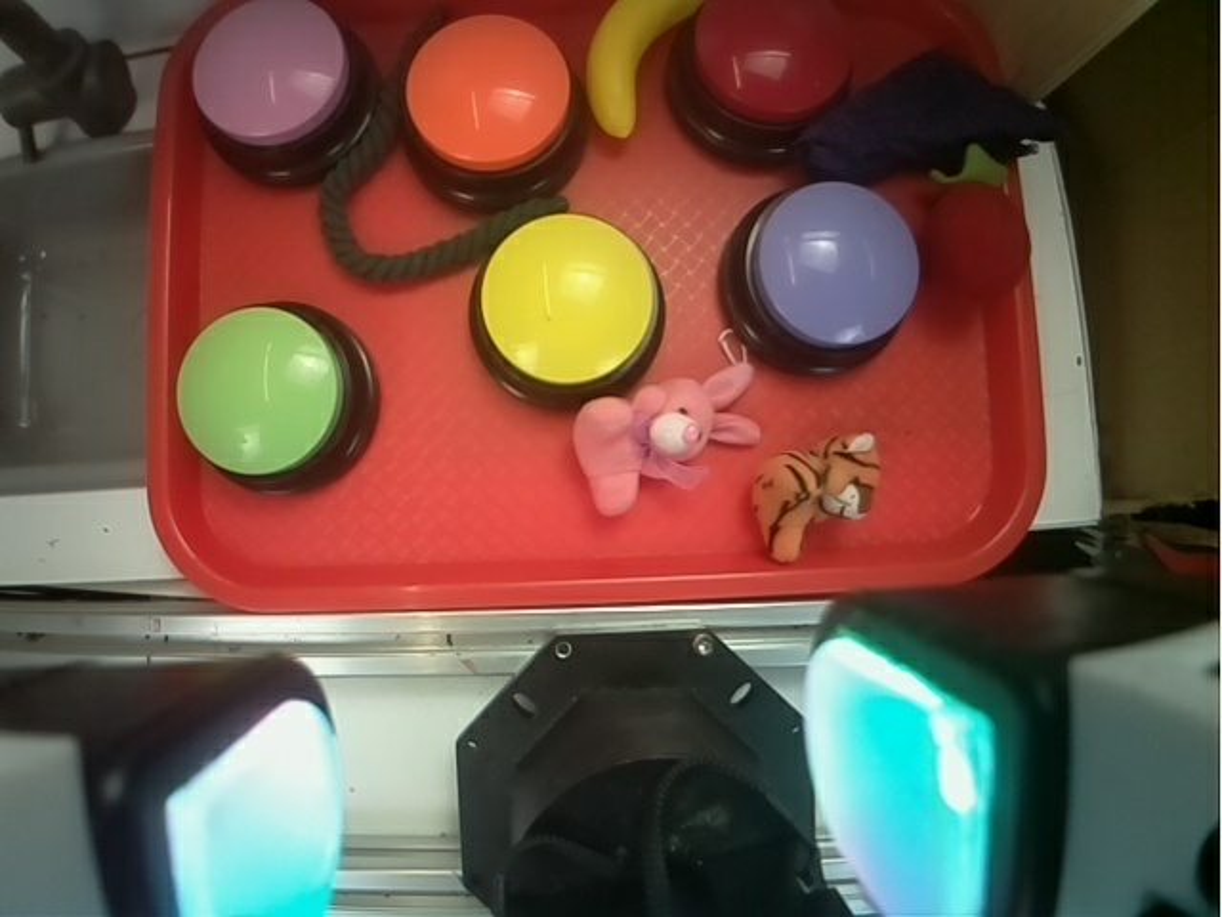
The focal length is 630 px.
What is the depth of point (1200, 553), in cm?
26.4
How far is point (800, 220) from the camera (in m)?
0.26
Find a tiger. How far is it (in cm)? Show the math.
Position in the image: (799, 488)
Opposite edges: (756, 517), (876, 480)
Apparent size = sqrt((876 - 756)**2 + (517 - 480)**2) = 126 px
Real size ~ 5.3 cm
Distance from the camera = focal length * real size / apparent size = 630 * 5.3 / 126 = 26.5 cm
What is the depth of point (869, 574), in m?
0.28
